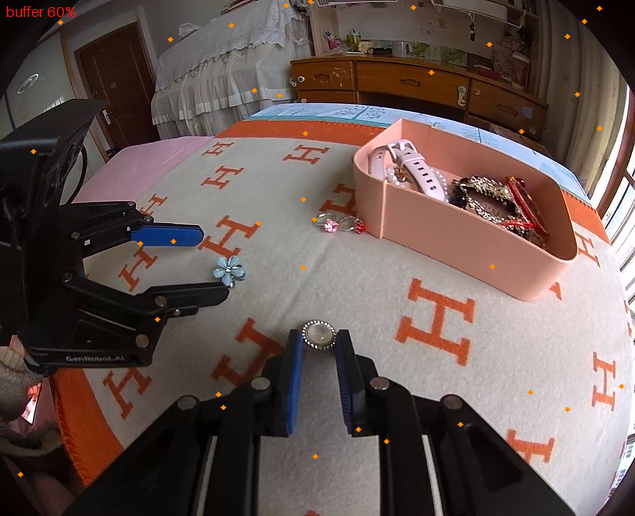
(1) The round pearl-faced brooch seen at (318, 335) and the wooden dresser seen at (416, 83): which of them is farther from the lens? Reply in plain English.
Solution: It's the wooden dresser.
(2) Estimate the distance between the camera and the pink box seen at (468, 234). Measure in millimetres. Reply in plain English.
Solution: About 122 millimetres.
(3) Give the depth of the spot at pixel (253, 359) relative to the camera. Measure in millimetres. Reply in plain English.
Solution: Around 131 millimetres.
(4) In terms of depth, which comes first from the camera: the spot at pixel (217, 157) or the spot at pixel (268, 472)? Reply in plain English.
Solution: The spot at pixel (268, 472) is closer to the camera.
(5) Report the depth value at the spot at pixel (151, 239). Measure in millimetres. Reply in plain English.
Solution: 152 millimetres, roughly.
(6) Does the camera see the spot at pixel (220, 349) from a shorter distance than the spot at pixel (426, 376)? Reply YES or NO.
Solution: NO
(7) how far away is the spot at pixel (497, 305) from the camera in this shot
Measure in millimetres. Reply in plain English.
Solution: 126 millimetres or so.
